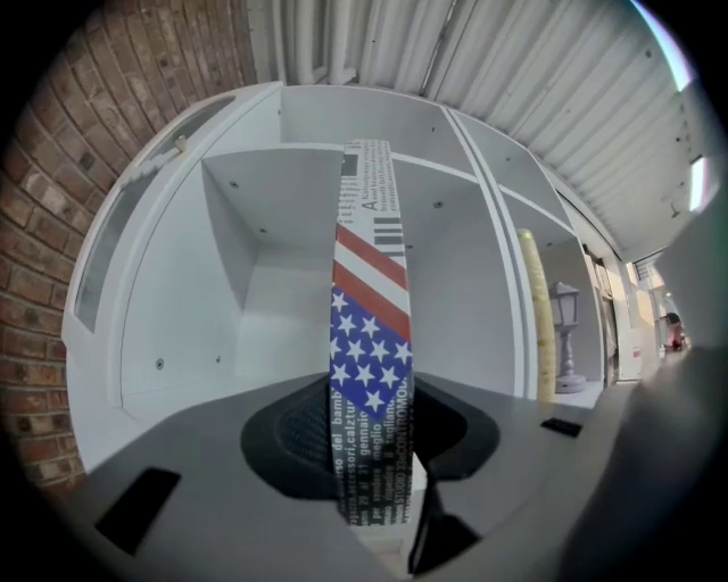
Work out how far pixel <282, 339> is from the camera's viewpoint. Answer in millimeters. 316 millimeters from the camera.
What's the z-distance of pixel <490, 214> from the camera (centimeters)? It's roughly 16.8 centimeters from the lens.
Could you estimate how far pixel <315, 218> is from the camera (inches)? Approximately 11.2 inches.
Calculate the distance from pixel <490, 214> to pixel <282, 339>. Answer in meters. They're about 0.395 meters apart.
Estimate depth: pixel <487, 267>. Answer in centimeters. Around 17.1 centimeters.
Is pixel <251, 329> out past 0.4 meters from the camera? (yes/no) no
